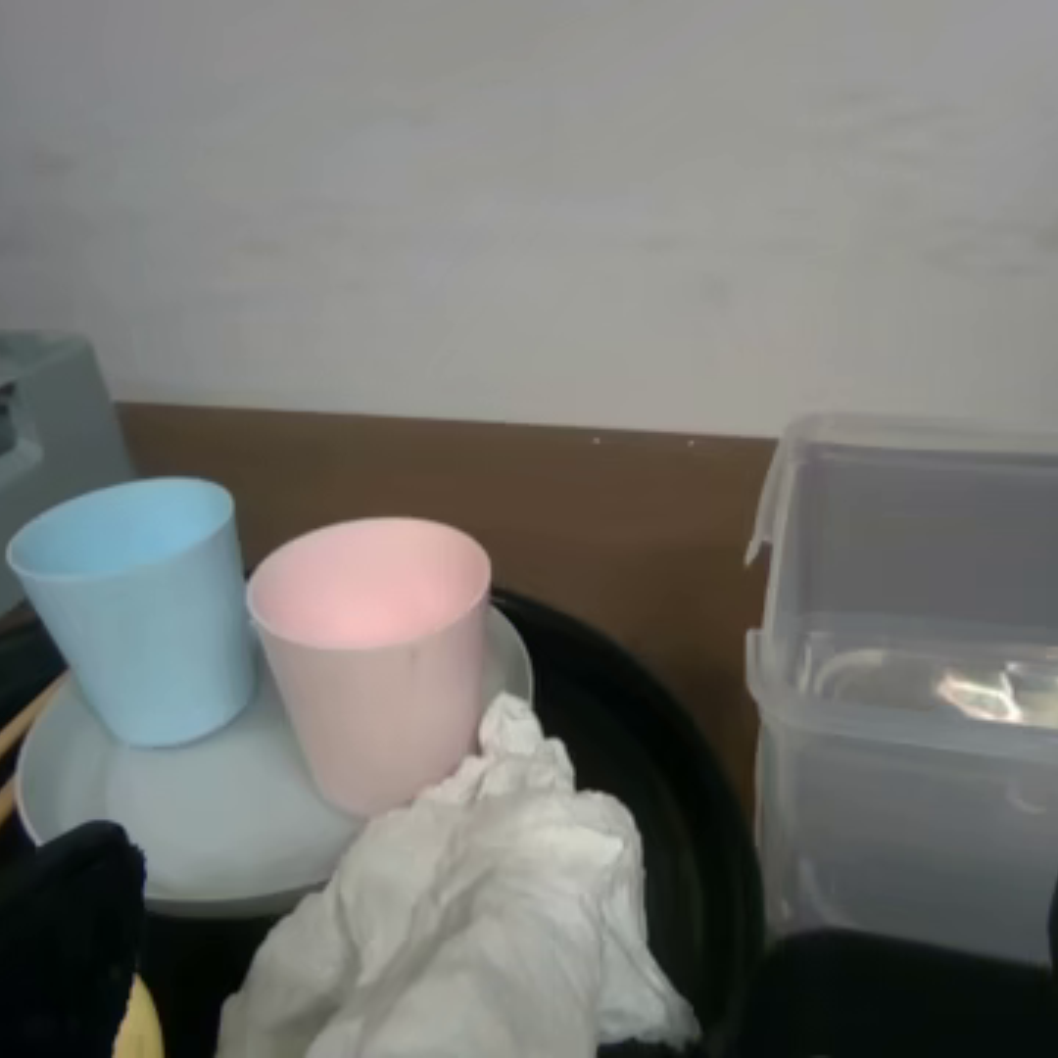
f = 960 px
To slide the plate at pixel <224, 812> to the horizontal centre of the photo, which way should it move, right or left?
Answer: Right.
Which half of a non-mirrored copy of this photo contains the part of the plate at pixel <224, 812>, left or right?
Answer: Left.
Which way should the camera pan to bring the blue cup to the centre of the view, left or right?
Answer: Left.
